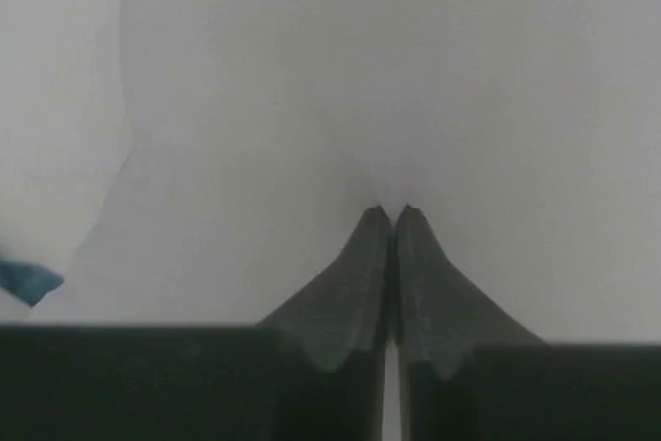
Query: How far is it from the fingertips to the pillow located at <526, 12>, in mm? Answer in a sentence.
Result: It measures 248 millimeters.
